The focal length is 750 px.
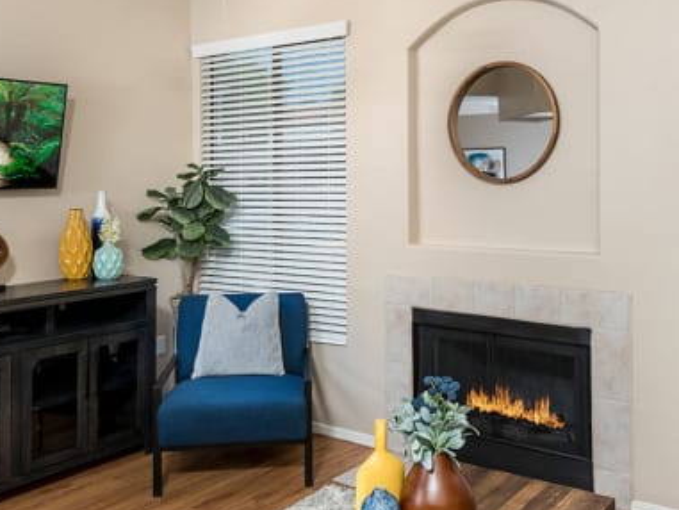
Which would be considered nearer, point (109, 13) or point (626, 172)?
point (626, 172)

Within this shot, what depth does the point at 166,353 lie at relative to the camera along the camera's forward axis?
4943 mm

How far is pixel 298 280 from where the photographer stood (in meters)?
4.61

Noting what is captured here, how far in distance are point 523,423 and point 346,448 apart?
107 cm

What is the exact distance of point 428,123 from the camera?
157 inches

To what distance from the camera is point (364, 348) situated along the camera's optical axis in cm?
430

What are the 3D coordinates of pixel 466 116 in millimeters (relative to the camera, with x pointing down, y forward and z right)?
(-727, 3853, 669)

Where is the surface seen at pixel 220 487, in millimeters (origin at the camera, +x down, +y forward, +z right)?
(1143, 3832, -580)

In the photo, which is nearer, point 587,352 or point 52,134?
point 587,352

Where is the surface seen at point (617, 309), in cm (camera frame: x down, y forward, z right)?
(25, 335, 127)

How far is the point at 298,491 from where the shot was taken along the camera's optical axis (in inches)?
148

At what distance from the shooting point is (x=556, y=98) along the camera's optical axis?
3.55 meters

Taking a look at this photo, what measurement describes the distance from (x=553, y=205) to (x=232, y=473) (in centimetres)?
214

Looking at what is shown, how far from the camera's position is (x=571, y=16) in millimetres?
3473

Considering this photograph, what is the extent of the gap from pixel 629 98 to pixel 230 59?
2638mm

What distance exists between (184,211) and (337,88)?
1.25 metres

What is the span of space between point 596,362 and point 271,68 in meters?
2.60

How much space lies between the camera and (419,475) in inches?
85.3

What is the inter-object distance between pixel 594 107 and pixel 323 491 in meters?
2.25

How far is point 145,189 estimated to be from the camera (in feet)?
15.9

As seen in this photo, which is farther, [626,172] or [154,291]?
[154,291]
